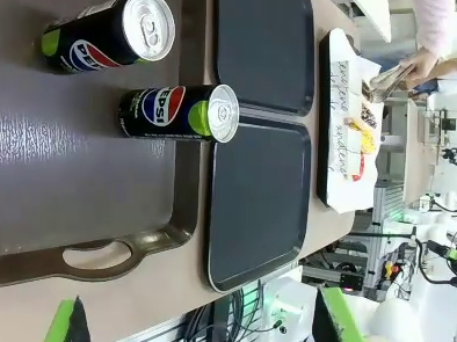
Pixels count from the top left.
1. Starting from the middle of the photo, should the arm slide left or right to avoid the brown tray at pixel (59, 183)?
right
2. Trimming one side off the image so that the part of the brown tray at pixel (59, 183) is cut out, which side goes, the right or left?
left
